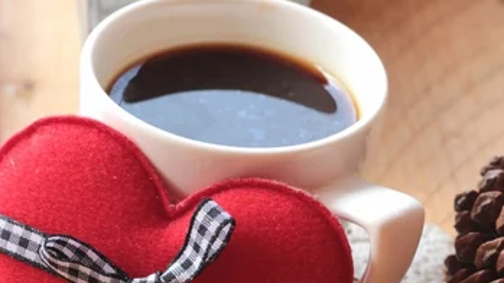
### What's the physical length of the white coffee cup near (269, 163)?
Measured along its longest side, the white coffee cup near (269, 163) is about 9.9 cm.

### Estimate, in the real 3D scene, the distance from the red felt heart near (142, 236) to the white coffee cup near (269, 163).
The distance of the red felt heart near (142, 236) from the white coffee cup near (269, 163) is about 3.7 cm.

